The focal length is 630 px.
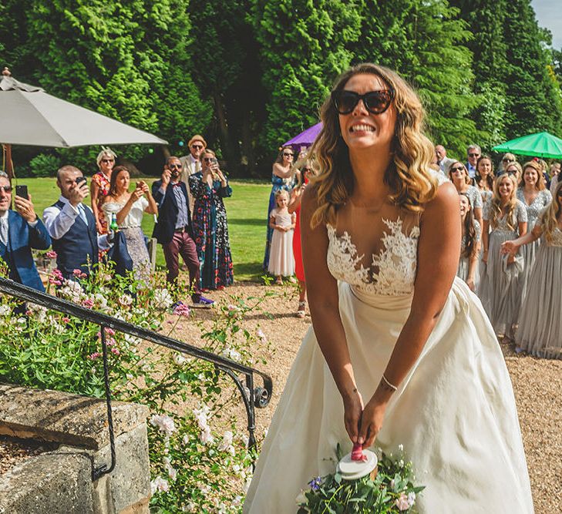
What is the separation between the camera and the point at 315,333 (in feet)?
8.18

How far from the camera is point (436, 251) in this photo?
2.26 metres

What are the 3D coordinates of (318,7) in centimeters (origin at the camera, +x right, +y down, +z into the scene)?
(153, -1035, 2627)

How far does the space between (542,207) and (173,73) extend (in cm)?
2204

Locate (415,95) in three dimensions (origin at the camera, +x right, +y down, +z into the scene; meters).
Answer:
(0.52, -0.62, 2.44)

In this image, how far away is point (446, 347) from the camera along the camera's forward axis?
2.44 meters

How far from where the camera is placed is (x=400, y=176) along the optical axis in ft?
7.52

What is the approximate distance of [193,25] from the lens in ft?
92.7

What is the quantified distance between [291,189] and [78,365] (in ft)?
24.7

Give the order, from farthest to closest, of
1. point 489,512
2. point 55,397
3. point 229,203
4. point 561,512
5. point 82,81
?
point 82,81 > point 229,203 > point 561,512 > point 55,397 > point 489,512

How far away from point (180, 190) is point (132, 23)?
1951cm

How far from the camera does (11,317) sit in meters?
3.66

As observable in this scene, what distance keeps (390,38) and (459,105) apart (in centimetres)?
429

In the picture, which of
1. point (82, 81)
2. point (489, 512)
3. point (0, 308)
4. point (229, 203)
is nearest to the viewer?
point (489, 512)

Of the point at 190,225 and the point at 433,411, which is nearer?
the point at 433,411

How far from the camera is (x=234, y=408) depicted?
18.0 ft

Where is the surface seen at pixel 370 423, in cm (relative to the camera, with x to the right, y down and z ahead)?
(32, 60, 227)

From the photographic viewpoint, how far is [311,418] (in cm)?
253

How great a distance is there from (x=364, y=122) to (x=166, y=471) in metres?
2.04

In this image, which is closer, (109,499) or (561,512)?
(109,499)

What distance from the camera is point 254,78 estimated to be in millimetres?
28922

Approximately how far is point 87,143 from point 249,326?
2.91 m

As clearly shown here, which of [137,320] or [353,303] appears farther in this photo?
[137,320]
